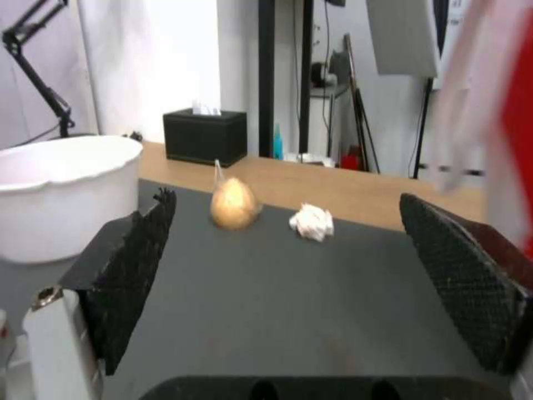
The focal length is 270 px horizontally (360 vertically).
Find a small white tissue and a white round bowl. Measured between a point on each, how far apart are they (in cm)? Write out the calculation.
Small white tissue: at (311, 221), depth ≈ 42.9 cm
White round bowl: at (65, 186), depth ≈ 34.1 cm
Offset across the image ≈ 32.8 cm
Depth offset = 42.9 − 34.1 = 8.8 cm
Total distance = √(offset across the image² + depth offset²) = √(32.8² + 8.8²) = 34.0 cm
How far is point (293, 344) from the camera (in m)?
0.269
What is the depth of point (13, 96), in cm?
103.7
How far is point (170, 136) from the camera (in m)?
0.762
